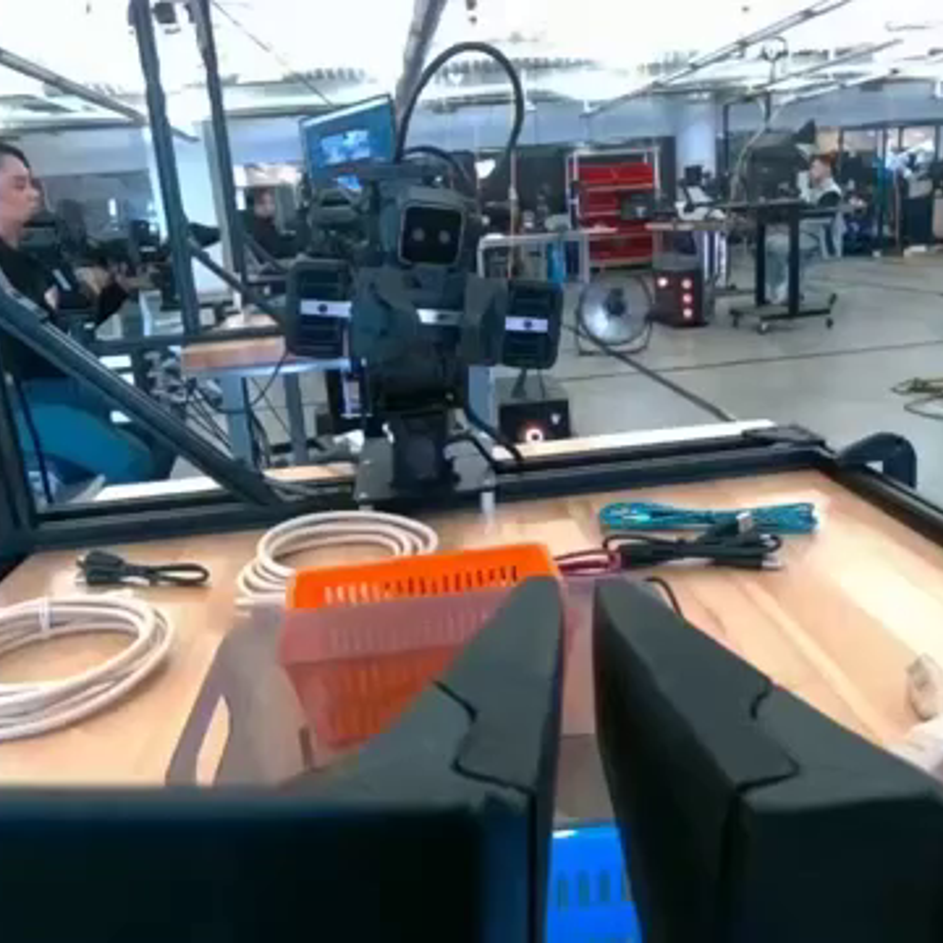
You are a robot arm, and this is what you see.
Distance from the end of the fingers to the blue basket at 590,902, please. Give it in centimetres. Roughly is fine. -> around 19 centimetres
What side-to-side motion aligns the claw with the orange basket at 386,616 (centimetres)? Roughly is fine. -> left by 7 centimetres
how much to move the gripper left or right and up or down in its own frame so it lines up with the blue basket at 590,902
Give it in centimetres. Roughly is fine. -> right by 2 centimetres / down by 16 centimetres
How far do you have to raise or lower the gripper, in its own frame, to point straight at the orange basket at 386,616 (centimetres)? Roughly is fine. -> down by 16 centimetres
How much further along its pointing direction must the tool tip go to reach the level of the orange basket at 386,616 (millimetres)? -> around 277 millimetres
